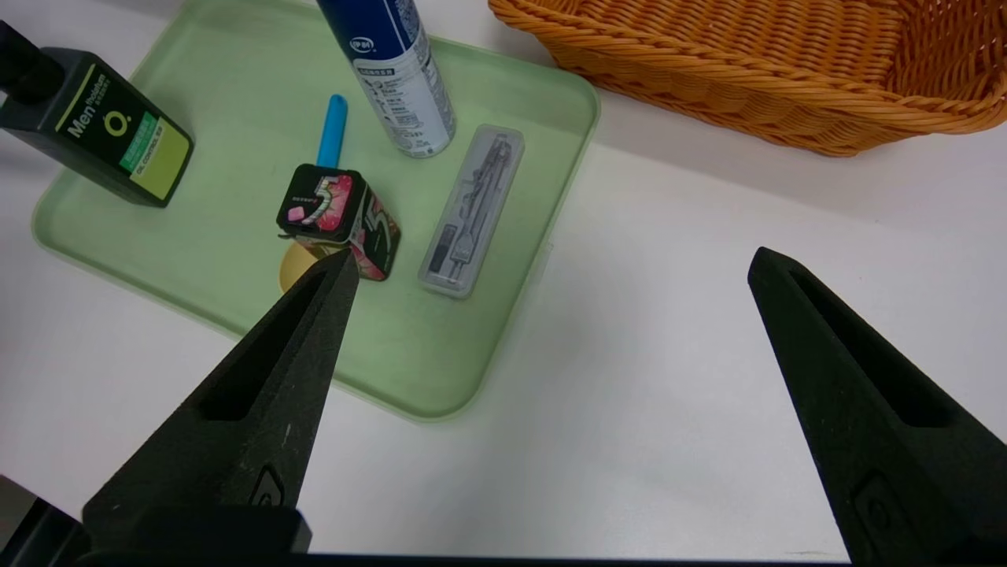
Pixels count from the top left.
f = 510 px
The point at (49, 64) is 4.3 inches above the table.
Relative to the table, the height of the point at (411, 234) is 0.0 inches.
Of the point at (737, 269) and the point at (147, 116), the point at (147, 116) is higher.
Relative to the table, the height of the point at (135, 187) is 1.3 inches.
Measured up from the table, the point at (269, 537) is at 10.3 inches.
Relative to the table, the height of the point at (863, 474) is 9.1 inches.
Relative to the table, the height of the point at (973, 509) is 9.8 inches.
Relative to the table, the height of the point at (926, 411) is 9.2 inches.
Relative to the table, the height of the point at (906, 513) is 9.5 inches.
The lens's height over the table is 12.6 inches.
